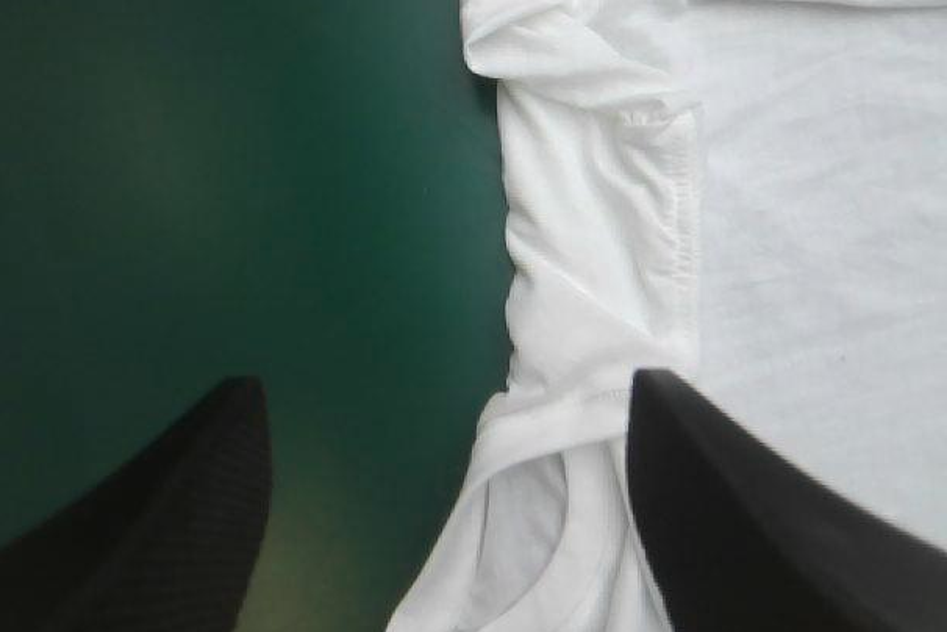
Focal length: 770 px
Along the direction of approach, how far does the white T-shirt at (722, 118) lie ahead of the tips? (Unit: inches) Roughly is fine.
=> approximately 9 inches
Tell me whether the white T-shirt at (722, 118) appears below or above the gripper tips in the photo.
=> above
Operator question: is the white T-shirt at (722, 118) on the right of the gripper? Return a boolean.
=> true
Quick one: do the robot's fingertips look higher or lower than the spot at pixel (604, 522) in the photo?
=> higher
